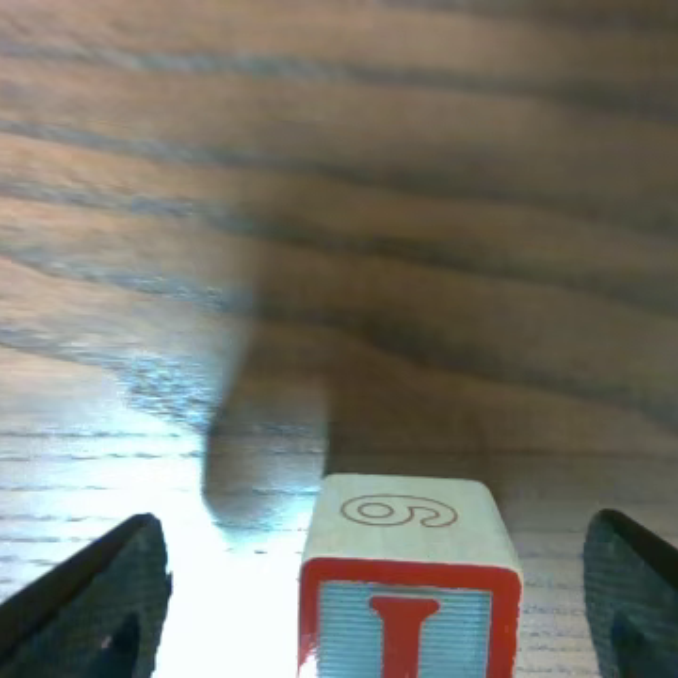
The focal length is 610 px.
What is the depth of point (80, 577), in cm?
7.5
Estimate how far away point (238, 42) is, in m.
0.10
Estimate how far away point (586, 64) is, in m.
0.10
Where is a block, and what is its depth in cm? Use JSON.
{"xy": [413, 581], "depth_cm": 8.0}
